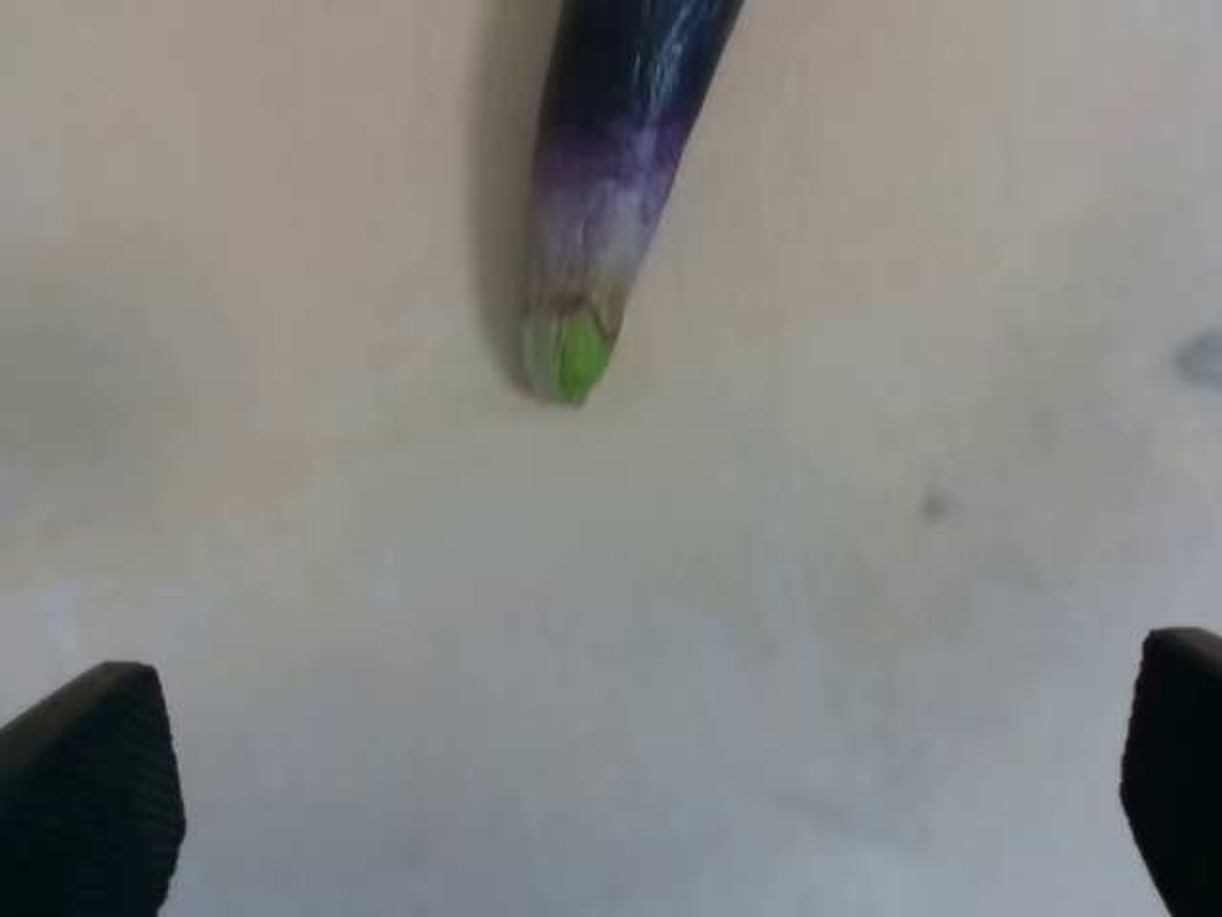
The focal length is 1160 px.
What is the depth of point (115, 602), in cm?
31.7
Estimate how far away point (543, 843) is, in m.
0.337
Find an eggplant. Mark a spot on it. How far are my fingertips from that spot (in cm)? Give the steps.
Where the fingertips would meet: at (652, 731), depth ≈ 12.0 cm
Eggplant: at (634, 62), depth ≈ 28.4 cm
Ahead = object depth - fingertip depth = 28.4 - 12.0 = 16.4 cm
Right of the fingertips ≈ 0.1 cm
Down from the fingertips ≈ -12.5 cm
Straight-line distance = √(ahead² + right² + down²) = √(16.4² + 0.1² + (-12.5)²) = 20.6 cm
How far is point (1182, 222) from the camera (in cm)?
33.8
